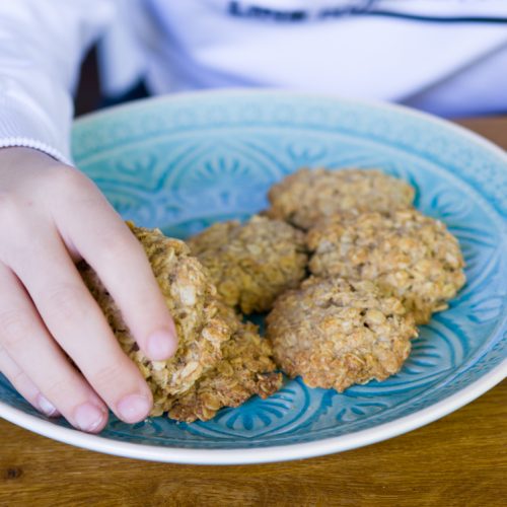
So how far away from us is the oatmeal cookie at column 184, row 311 in this picture?
A. 47.7 cm
B. 33.1 cm
B. 33.1 cm
